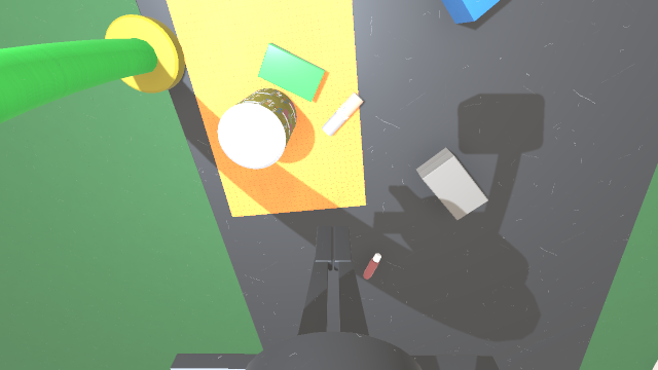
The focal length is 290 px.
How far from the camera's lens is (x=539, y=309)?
1.883 ft

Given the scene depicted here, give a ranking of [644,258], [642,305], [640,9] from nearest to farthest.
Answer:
[640,9] < [644,258] < [642,305]

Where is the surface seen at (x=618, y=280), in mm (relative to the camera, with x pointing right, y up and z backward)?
(1712, -563, -1741)

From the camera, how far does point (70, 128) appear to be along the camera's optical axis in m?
1.396

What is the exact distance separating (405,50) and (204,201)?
4.695ft

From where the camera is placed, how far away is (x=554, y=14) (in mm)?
355

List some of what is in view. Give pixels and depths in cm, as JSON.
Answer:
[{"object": "block", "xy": [290, 72], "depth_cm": 36.7}, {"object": "can", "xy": [257, 128], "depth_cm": 31.1}, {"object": "plug", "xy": [372, 266], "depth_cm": 51.5}, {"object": "battery", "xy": [342, 114], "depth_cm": 39.4}]

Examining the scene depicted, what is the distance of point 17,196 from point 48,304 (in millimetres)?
828

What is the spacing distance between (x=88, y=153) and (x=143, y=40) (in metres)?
1.456

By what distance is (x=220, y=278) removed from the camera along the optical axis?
1796 mm

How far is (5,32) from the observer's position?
121.7cm

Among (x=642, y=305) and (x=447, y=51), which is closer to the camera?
(x=447, y=51)

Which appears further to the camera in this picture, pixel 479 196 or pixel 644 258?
pixel 644 258

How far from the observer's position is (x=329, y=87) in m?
0.397

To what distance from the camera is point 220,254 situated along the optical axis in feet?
5.626

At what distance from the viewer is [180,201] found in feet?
5.127

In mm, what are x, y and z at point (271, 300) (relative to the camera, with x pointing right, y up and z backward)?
(-112, -227, -577)

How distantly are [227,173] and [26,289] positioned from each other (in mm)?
2366
